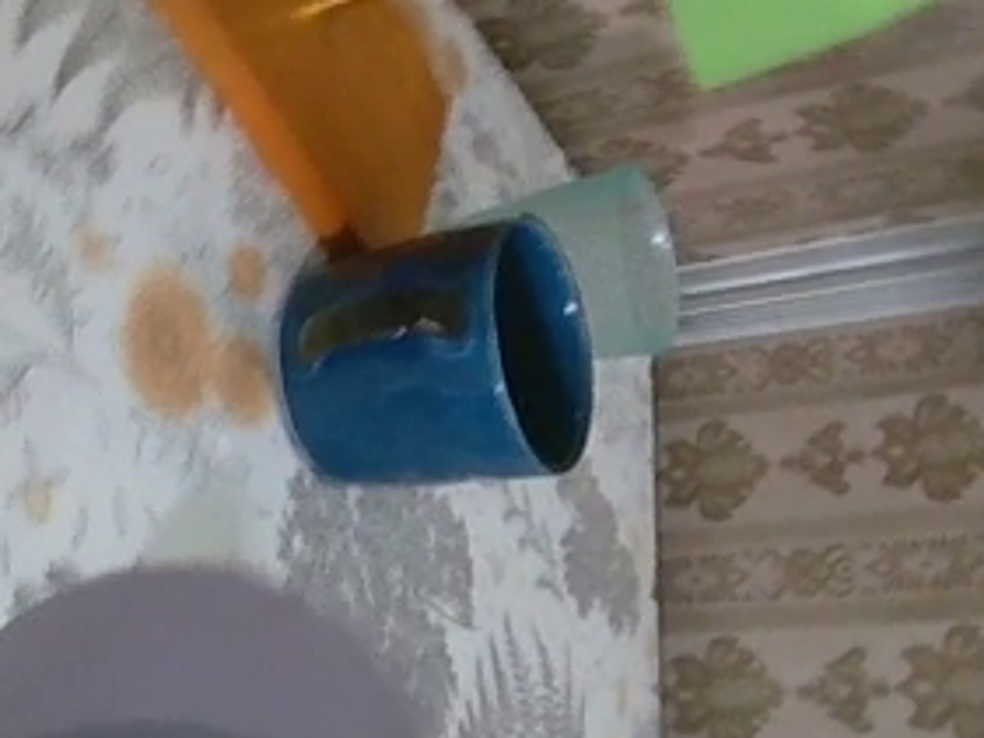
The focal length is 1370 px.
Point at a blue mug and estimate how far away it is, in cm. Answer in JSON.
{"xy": [439, 348], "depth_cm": 43.3}
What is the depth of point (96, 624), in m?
0.093
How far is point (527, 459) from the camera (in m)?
0.440
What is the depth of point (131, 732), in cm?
8.3
